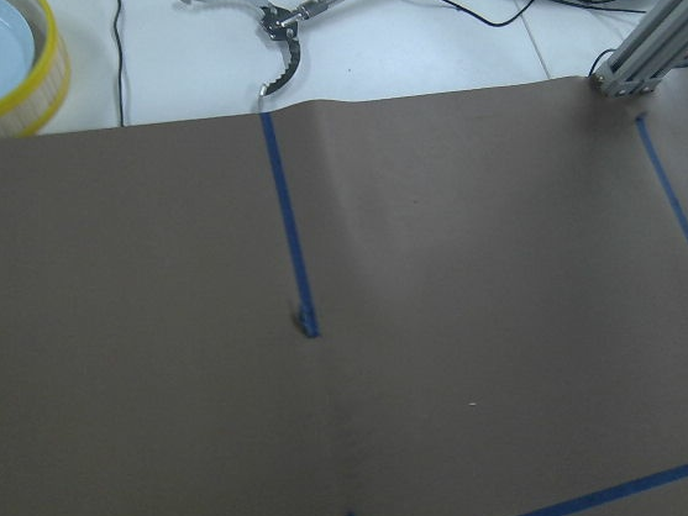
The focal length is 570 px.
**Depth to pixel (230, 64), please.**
674 mm

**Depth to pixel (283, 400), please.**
442 mm

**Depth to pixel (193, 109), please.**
644 mm

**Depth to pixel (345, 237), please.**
502 mm

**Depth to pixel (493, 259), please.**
523 mm

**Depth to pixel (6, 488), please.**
387 mm

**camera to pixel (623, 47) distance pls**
581 mm

